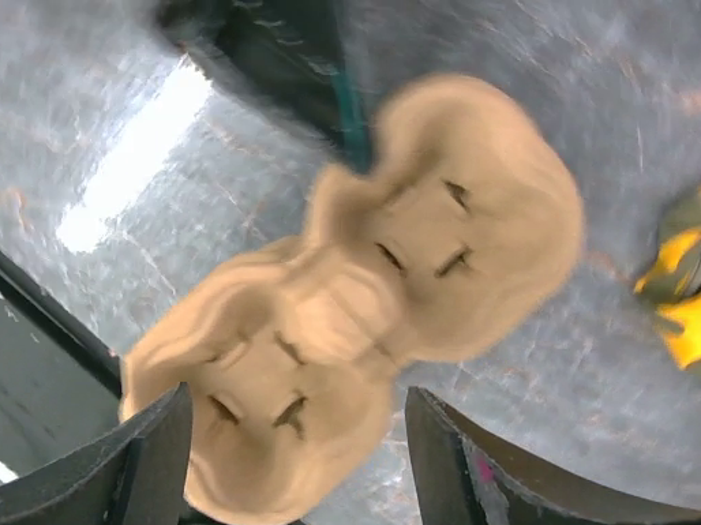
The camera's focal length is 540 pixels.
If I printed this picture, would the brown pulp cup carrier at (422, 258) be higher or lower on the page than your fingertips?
Higher.

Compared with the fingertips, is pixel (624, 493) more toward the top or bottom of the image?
Bottom.

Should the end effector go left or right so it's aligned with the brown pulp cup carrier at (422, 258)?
Right.

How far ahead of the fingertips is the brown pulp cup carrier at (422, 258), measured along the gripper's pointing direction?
11.1 centimeters.

